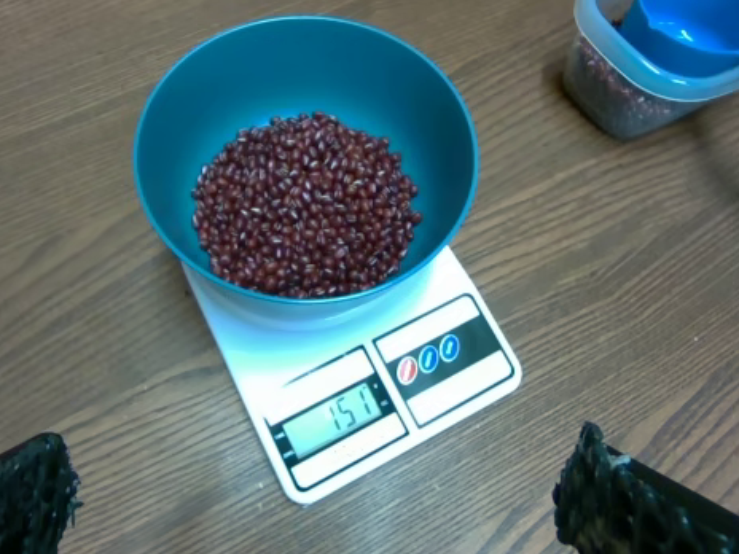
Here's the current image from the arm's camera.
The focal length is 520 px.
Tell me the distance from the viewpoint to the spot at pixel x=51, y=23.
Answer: Approx. 39.5 cm.
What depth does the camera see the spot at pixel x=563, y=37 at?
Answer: Approx. 44.5 cm.
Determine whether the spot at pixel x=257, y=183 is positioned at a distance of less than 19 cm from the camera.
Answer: Nope.
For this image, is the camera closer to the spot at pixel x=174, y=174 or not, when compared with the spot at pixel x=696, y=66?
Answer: Yep.
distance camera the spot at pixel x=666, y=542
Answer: Approx. 7.4 cm.
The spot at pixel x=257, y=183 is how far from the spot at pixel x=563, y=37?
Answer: Approx. 31.0 cm.
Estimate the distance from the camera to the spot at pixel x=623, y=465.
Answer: Approx. 8.5 cm.
